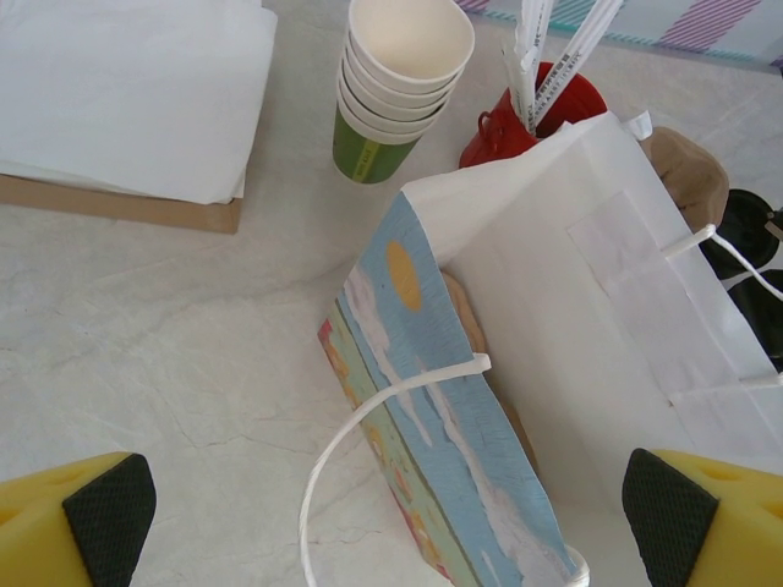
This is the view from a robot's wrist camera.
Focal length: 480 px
Is the red cup at [502, 137] to your left, gripper-wise? True or false?
false
Is the green cup at [368, 153] to your left, gripper-wise? True or false?
true
How much approach distance remains between the fingertips and the red cup at [502, 137]?
14.6 in
I need the approach-axis distance from the fingertips to the green cup at [368, 153].
13.7 in
